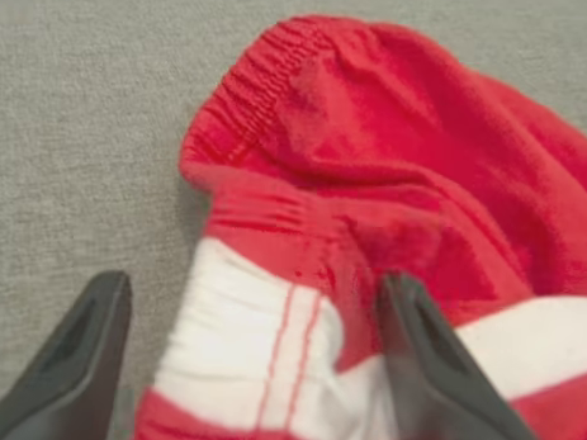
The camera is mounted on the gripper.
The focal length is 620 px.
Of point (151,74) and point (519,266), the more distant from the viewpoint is point (151,74).
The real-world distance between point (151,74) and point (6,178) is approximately 2 in.
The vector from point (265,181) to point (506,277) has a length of 2 in.
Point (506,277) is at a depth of 5 in.
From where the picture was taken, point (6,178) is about 6 in away.
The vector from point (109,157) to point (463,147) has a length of 3 in.
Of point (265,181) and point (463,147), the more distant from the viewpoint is point (463,147).
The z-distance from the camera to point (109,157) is 6 in.
